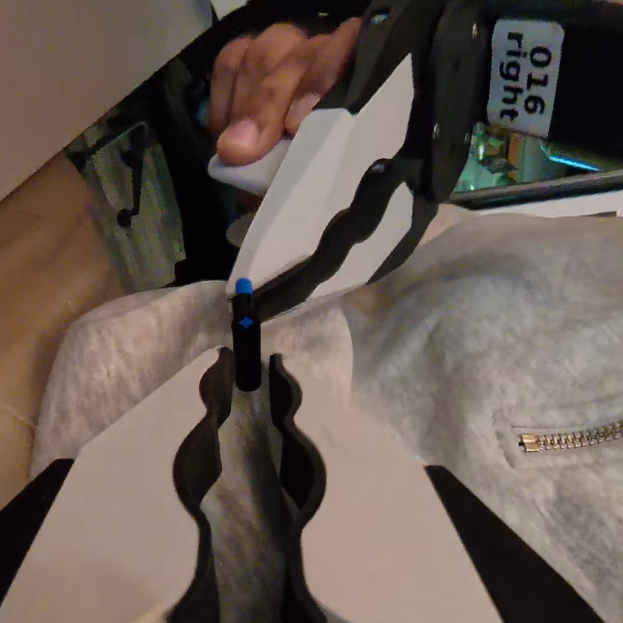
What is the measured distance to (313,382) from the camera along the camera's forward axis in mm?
119

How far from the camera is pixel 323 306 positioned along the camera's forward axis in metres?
0.194

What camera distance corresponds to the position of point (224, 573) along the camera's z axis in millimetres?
123

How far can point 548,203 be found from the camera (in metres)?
0.744

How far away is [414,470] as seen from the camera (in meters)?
0.092

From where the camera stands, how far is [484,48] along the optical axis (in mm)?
248

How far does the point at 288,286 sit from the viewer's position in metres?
0.171

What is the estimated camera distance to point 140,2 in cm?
26.7
